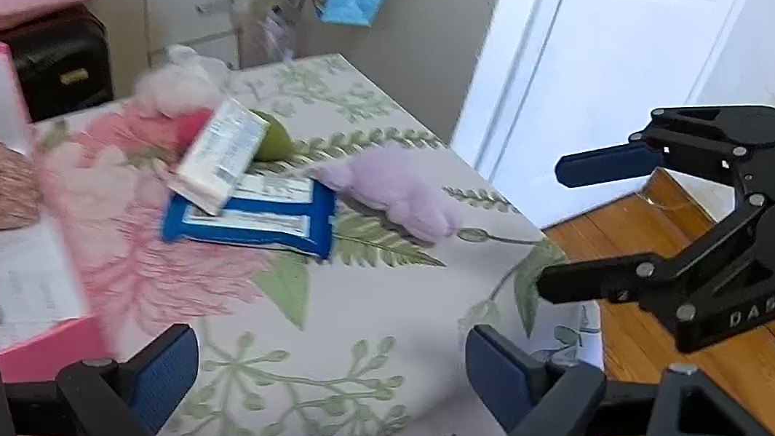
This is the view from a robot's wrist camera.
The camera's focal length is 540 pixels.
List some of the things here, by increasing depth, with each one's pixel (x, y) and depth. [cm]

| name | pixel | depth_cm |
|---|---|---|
| white small box | [209, 173] | 38.4 |
| blue wipes package | [295, 213] | 40.8 |
| purple plush toy | [386, 179] | 42.4 |
| green plush toy | [276, 145] | 45.6 |
| white plush toy | [190, 81] | 47.3 |

